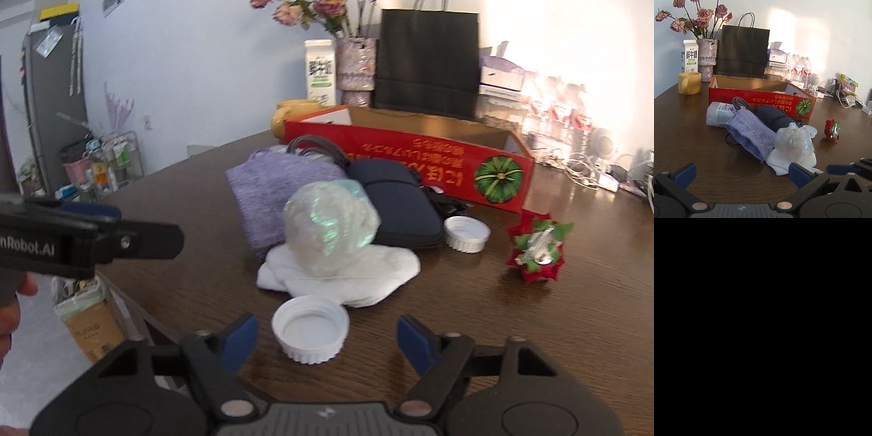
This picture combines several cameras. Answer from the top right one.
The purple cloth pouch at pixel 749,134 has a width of 8.7 centimetres.
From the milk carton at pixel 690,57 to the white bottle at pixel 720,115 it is 49.4 centimetres.
